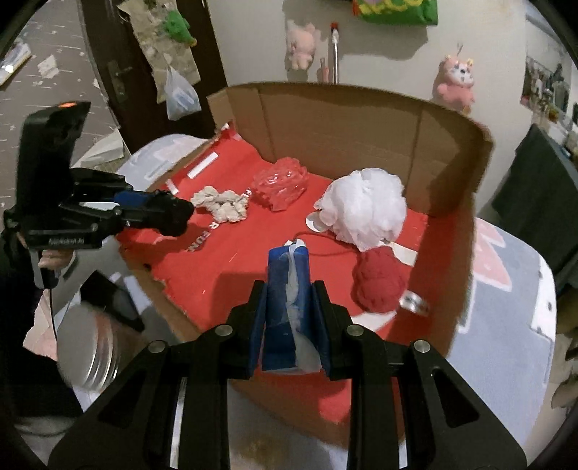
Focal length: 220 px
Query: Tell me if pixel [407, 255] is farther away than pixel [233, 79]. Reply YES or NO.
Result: NO
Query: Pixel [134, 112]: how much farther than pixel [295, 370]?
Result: 76.6 cm
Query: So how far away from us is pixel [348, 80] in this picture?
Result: 88.3 cm
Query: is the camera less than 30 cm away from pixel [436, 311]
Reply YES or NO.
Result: YES
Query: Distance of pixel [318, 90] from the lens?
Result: 21.6 cm
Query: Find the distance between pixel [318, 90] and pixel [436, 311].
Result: 25.2 cm
